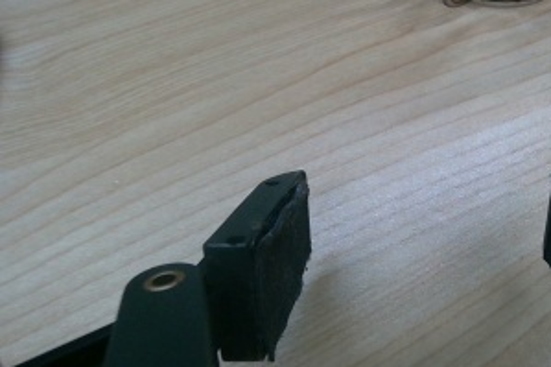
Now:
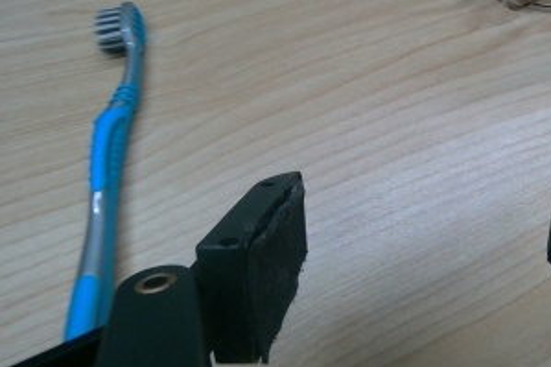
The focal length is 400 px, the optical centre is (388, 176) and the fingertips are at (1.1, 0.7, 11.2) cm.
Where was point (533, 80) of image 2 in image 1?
[477, 92]
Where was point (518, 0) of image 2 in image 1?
out of view
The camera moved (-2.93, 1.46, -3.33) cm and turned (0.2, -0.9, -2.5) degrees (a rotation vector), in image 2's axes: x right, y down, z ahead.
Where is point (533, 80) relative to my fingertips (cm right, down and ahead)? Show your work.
Same point in image 1: (477, 92)
Lens distortion: small
Without the rotation = (477, 92) rotated by (-0.2, 0.9, 2.5) degrees = (487, 97)
Shift in x = 487 − 533 = -46 px
Pixels from centre = 487 − 388 = 99 px
Depth = (focal length × move right − pixels from centre × move ahead) ÷ shift = (400 × (-2.93) − 99 × (-3.33)) ÷ (-46) = (-1172 − (-329.67)) ÷ (-46) = -842.33 ÷ (-46) = 18.3 cm
Right of the camera = (x − centre x) × depth ÷ focal length = (533 − 388) × 18.3 ÷ 400 = 6.6 cm
Down from the camera = (y − centre y) × depth ÷ focal length = (80 − 176) × 18.3 ÷ 400 = -4.4 cm
Offset = (right, down, depth) − fingertips = (6.6, -4.4, 18.3) − (1.1, 0.7, 11.2) = (5.5, -5.1, 7.1) cm
Is that point where the fingertips would close? no
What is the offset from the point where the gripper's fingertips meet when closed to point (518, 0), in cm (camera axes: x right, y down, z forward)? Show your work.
Same point in image 1: out of view, so can't triangulate
Depth by eye ≈ 18.7 cm
Right of the camera = (x − centre x) × depth ÷ focal length = (518 − 388) × 18.7 ÷ 400 = 6.1 cm
Down from the camera = (y − centre y) × depth ÷ focal length = (0 − 176) × 18.7 ÷ 400 = -8.2 cm
Offset = (right, down, depth) − fingertips = (6.1, -8.2, 18.7) − (1.1, 0.7, 11.2) = (5.0, -8.9, 7.5) cm
Is that point where the fingertips would close? no
